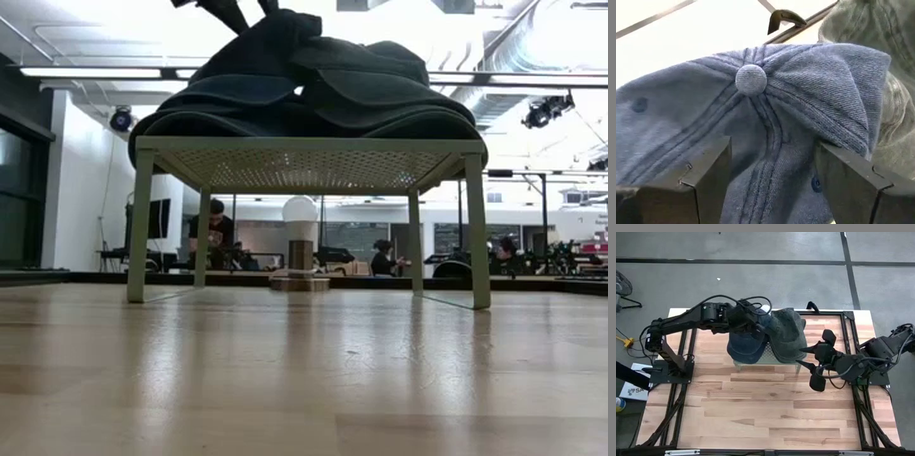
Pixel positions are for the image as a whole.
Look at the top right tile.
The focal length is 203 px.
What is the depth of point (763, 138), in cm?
11.2
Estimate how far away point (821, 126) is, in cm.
9.7
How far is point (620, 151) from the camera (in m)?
0.119
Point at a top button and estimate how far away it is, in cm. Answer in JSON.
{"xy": [751, 79], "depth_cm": 10.5}
